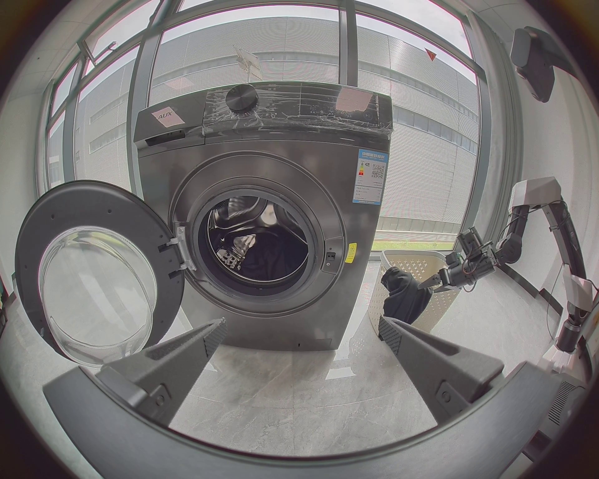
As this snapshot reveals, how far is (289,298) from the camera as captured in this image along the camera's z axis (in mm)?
442

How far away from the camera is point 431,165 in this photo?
3.267ft

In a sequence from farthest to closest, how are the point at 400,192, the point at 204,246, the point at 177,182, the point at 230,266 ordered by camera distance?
1. the point at 400,192
2. the point at 230,266
3. the point at 204,246
4. the point at 177,182

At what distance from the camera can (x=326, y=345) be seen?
553mm

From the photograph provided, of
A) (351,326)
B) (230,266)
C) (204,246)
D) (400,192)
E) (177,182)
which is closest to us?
(177,182)

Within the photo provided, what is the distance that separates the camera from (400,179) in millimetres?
1053

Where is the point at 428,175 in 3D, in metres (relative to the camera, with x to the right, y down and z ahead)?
(1.044, -0.510, 1.034)

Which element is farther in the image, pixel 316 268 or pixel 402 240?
pixel 402 240

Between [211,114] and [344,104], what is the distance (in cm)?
25.3

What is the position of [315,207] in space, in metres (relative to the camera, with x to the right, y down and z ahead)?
(0.035, -0.067, 0.338)

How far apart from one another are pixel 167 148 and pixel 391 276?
75.2 centimetres

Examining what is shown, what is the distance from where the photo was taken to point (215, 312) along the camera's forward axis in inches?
18.41

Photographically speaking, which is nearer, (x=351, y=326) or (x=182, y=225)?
(x=182, y=225)

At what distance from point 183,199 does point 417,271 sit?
100.6 cm

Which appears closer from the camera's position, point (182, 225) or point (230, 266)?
point (182, 225)

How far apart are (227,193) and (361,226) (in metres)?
0.299

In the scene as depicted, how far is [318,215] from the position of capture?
1.139 feet

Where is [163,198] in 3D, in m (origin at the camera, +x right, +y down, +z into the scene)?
(-0.328, -0.097, 0.315)

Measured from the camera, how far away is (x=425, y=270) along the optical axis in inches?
27.93

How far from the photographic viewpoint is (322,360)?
54.8cm

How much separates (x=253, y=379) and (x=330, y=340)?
1.050 ft

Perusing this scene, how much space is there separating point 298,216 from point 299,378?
1.885ft

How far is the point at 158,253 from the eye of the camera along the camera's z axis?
0.987ft
